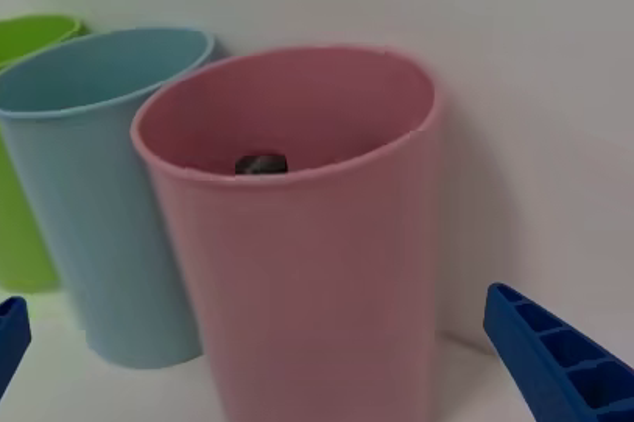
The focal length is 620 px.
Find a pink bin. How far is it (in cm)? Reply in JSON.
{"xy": [315, 287], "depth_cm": 29.0}
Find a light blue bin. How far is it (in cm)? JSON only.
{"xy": [105, 193], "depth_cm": 38.5}
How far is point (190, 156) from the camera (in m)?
0.374
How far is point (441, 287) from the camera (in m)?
0.433
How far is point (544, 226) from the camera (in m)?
0.364
